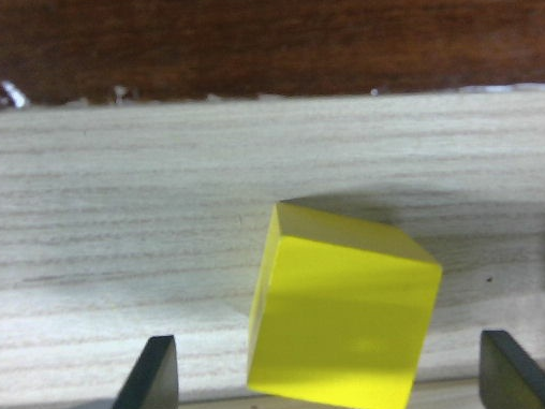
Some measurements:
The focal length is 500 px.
Q1. Left/right offset of the yellow block with respect to the end effector?
A1. right by 0.005 m

Q2. Which vertical way does the arm shift, in its camera's picture, to aim straight at the yellow block?
[a] up [b] down
A2. [a]

